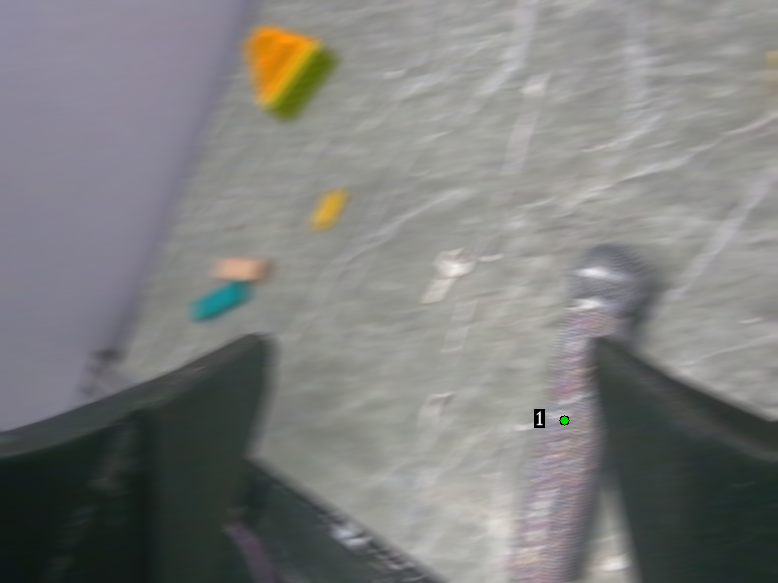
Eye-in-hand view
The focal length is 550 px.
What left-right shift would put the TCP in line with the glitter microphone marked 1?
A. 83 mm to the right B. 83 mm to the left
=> A.
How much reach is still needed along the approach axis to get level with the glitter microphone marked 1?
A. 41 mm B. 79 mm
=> B.
